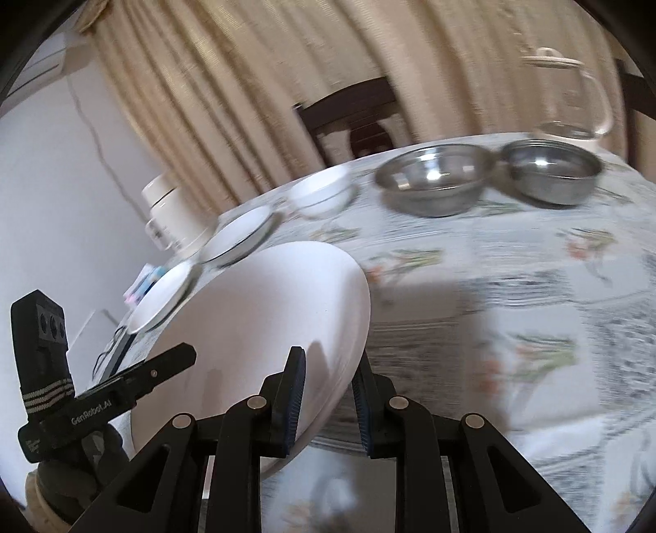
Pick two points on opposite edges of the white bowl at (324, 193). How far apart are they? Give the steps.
Real size ≈ 9.5 cm
Edge pixels: (292, 207), (351, 182)
Size in pixels = √((351 − 292)² + (207 − 182)²) = 64 px
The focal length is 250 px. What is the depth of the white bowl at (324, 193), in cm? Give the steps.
Distance from the camera = focal length × real size / size in pixels = 250 × 9.5 / 64 = 37.1 cm
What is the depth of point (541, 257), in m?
0.160
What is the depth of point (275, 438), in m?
0.066
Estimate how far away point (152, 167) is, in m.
0.984
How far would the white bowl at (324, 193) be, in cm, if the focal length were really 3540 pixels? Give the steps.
Distance from the camera = focal length × real size / size in pixels = 3540 × 9.5 / 64 = 525.5 cm
